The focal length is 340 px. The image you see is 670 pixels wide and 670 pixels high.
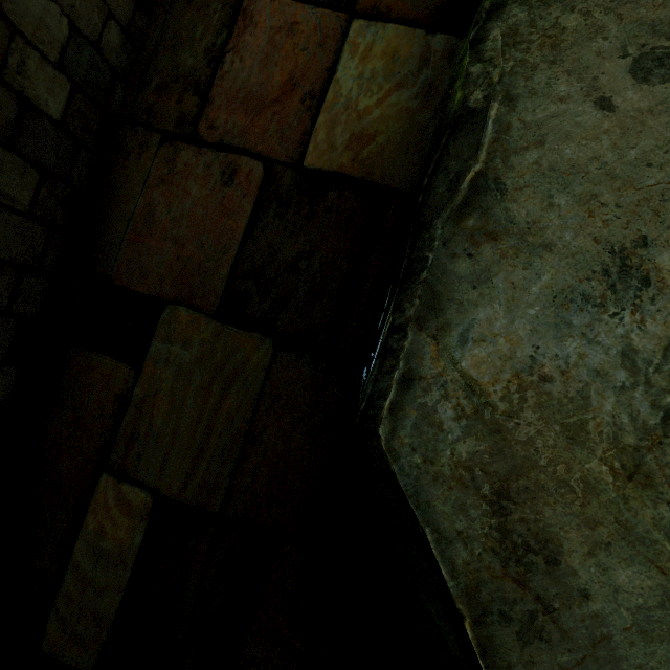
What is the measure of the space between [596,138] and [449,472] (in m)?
1.54

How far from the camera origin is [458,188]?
1542mm

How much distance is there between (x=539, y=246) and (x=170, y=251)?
2.19 meters

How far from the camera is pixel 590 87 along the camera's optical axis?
4.79 ft

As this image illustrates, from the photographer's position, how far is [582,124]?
1443mm

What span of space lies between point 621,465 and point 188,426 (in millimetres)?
2218

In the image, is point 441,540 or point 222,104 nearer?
point 441,540

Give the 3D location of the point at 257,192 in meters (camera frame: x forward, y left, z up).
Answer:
(2.28, 0.53, 0.97)

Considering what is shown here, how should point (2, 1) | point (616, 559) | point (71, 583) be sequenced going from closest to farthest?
point (616, 559) < point (2, 1) < point (71, 583)

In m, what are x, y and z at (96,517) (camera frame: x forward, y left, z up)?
(2.16, 1.54, -1.18)

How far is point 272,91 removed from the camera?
7.66 ft

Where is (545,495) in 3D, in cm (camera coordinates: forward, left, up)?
(131, -83, -63)

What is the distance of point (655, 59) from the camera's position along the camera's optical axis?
141 cm

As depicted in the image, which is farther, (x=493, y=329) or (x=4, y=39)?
(x=4, y=39)

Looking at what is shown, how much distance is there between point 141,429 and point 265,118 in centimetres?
226

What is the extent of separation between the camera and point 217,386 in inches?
85.5

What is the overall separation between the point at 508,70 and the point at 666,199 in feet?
2.95

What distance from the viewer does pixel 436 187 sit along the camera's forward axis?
1658mm

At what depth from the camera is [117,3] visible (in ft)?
7.30

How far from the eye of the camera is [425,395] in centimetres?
149

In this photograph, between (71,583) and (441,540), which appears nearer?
(441,540)

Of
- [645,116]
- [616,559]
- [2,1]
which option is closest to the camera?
[616,559]

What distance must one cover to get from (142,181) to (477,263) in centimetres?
230
